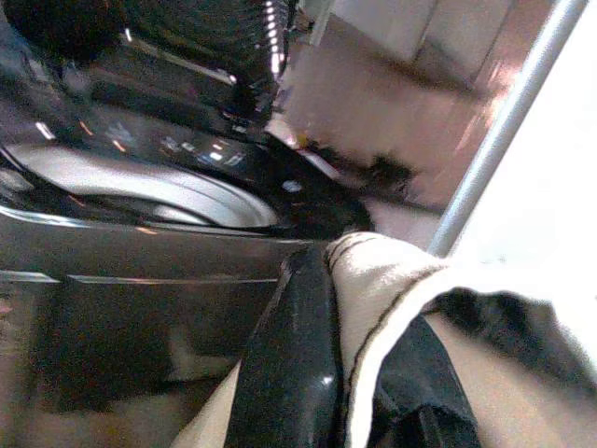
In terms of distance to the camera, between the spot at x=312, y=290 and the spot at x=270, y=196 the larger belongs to the spot at x=270, y=196.
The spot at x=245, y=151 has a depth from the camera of 795 mm.
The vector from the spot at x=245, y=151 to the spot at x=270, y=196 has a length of 107 mm.
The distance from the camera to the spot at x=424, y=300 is 62 mm.
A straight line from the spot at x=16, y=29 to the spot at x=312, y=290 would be 663 mm long.
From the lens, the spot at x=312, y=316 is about 66 mm away.
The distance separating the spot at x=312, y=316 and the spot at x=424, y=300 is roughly 19 mm.
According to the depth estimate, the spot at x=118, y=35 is 583 mm from the camera.
